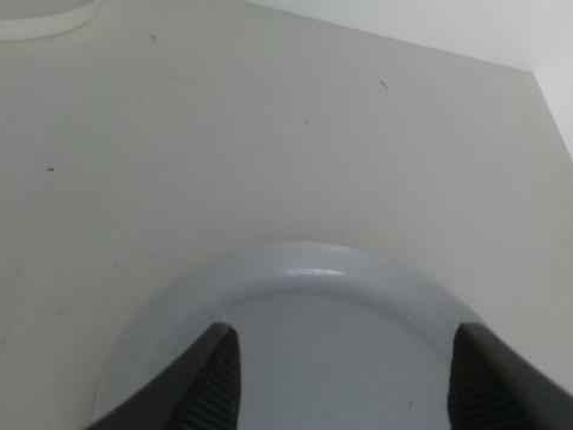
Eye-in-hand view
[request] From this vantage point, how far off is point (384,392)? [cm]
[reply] about 24.9 cm
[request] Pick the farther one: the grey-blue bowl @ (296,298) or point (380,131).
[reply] point (380,131)
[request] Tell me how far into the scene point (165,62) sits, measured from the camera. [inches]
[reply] about 18.1 in
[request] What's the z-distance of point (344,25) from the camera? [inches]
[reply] about 23.3 in
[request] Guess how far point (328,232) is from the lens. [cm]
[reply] about 33.7 cm
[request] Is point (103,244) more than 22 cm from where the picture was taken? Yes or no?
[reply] yes
